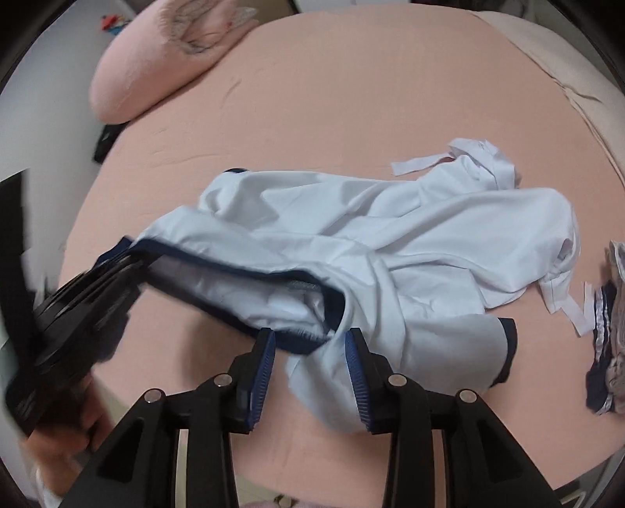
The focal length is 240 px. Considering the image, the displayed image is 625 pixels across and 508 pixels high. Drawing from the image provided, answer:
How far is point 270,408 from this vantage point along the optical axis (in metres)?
0.179

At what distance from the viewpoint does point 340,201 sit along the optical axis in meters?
0.203

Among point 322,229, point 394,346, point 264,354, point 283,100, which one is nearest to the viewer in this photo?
point 264,354

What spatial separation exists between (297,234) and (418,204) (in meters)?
0.110

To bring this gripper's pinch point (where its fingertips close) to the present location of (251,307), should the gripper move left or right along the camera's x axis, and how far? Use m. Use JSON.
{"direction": "left", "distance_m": 0.045}

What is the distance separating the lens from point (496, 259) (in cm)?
15.5

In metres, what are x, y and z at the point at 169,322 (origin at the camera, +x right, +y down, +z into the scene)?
(-0.163, 0.060, 0.241)

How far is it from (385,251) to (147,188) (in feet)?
1.436

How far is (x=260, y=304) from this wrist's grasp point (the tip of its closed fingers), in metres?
0.059

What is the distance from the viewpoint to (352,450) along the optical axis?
149 mm

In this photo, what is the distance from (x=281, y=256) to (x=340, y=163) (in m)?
0.132

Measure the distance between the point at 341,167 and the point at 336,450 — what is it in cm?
26.4

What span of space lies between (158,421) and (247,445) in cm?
17.0

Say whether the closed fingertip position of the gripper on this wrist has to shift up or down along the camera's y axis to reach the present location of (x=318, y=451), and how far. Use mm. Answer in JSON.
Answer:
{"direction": "down", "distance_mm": 113}

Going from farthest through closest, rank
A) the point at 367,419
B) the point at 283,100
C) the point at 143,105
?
the point at 143,105, the point at 283,100, the point at 367,419

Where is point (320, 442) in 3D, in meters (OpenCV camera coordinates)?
(0.008, 0.140, 0.158)

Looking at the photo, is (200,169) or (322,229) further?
(200,169)

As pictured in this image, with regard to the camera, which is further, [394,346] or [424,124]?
[424,124]

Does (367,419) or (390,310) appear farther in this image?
(390,310)

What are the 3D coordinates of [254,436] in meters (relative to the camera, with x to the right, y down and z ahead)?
(-0.050, 0.150, 0.174)

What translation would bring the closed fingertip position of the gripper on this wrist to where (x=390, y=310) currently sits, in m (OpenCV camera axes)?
(0.051, -0.011, 0.019)

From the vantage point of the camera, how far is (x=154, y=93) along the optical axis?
50.5cm

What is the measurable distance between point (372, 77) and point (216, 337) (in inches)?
16.39

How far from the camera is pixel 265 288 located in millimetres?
171

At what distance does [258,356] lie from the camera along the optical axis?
89mm

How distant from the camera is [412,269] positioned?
0.167 metres

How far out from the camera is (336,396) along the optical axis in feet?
0.420
